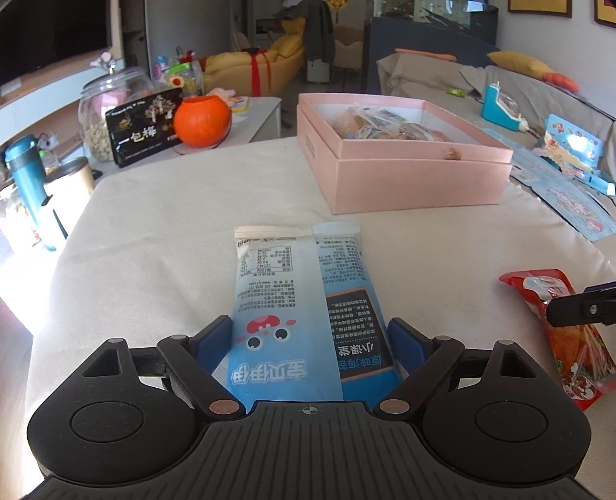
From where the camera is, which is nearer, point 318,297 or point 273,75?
point 318,297

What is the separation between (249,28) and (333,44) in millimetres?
4620

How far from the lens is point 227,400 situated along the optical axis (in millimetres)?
63

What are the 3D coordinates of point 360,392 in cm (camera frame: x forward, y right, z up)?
(11.4, 2.2, -6.0)

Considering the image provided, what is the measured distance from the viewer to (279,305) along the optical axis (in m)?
0.147

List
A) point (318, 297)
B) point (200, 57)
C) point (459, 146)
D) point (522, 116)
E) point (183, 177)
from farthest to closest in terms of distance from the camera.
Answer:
point (200, 57), point (522, 116), point (183, 177), point (459, 146), point (318, 297)

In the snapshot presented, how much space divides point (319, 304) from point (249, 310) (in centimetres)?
3.7

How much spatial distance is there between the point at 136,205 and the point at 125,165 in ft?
1.652

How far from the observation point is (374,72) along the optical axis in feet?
5.413

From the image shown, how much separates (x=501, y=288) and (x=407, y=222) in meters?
0.098

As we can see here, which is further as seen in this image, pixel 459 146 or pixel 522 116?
pixel 522 116

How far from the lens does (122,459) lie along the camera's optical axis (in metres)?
0.037

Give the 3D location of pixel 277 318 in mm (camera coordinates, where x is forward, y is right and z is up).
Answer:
(141, -16, -32)

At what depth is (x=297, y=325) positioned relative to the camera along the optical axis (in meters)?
0.138

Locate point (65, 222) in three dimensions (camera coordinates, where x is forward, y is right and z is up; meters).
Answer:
(0.323, -0.374, 0.049)

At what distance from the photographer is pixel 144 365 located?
81 millimetres

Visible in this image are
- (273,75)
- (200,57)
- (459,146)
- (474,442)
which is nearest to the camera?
(474,442)

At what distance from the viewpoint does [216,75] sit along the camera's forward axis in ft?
4.845

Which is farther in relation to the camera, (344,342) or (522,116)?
(522,116)

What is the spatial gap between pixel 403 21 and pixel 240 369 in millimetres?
2089

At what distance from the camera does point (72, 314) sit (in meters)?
0.153

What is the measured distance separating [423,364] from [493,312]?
12.2cm

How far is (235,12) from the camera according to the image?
3957 mm
